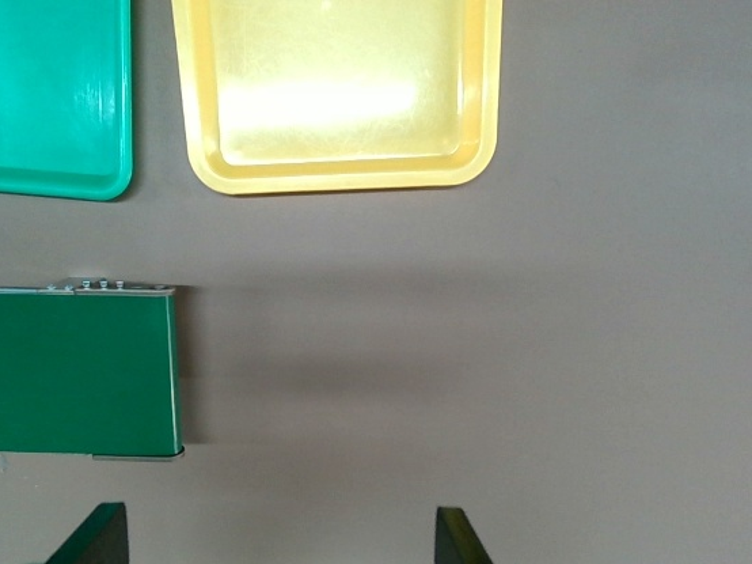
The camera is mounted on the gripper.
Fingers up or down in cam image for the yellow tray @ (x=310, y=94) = up
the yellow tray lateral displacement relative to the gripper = right 0.4 centimeters
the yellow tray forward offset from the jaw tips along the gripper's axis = 32.6 centimeters
